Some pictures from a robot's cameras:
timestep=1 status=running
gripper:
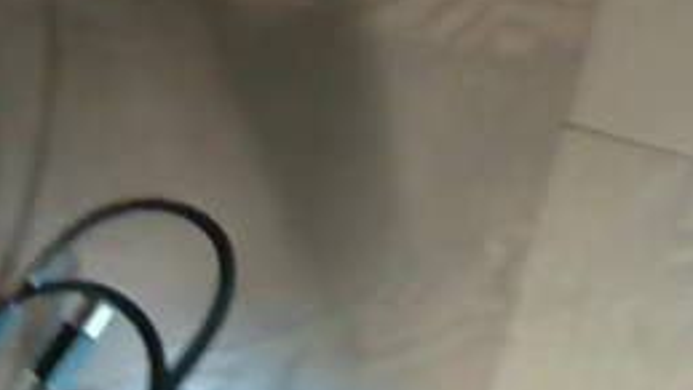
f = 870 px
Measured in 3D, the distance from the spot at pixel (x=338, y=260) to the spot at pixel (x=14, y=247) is 9 inches.
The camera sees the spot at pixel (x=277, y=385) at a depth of 19 inches.
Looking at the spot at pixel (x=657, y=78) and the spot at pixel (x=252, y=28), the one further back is the spot at pixel (x=657, y=78).
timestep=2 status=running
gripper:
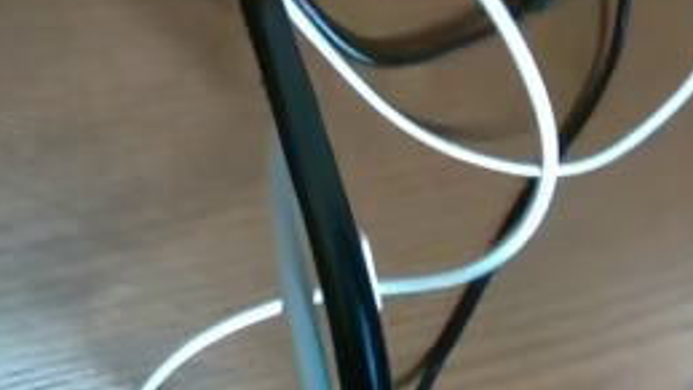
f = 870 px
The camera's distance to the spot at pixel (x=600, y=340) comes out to 13 inches.
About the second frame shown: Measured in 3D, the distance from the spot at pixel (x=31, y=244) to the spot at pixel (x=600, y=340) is 8 inches.
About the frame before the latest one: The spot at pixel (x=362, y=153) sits 19 inches from the camera.
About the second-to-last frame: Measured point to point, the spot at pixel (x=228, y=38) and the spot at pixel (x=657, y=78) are 23 inches apart.
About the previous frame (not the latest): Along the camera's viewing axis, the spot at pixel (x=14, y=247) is 11 inches out.
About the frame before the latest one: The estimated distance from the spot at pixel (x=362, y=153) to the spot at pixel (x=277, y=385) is 5 inches.
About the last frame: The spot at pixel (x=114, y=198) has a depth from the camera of 9 inches.
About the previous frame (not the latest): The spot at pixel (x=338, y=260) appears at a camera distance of 20 inches.
